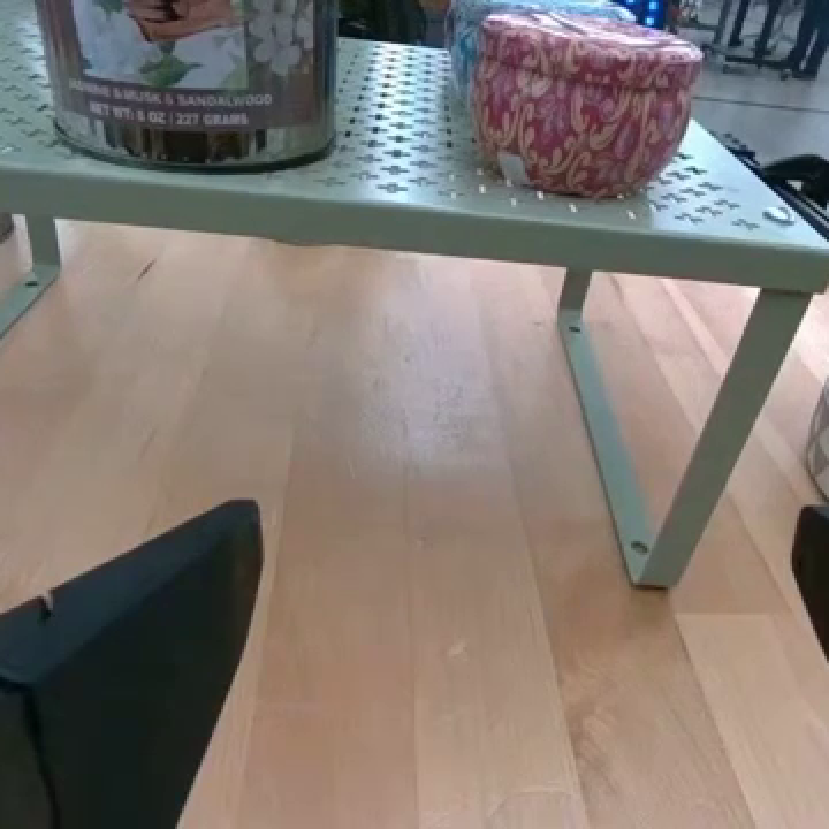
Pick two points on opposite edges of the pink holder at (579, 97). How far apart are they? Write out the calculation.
Actual size: about 5.8 cm
Opposite edges: (472, 89), (686, 123)
Size in pixels = sqrt((686 - 472)^2 + (123 - 89)^2) = 217 px
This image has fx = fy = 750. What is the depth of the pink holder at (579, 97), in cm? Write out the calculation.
Distance = focal length * actual size / size in pixels = 750 * 5.8 / 217 = 20.0 cm
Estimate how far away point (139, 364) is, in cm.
34.4
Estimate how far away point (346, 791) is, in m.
0.198
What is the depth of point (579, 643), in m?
0.248
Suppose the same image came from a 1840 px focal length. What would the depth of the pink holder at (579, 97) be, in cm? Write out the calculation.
Distance = focal length * actual size / size in pixels = 1840 * 5.8 / 217 = 49.2 cm
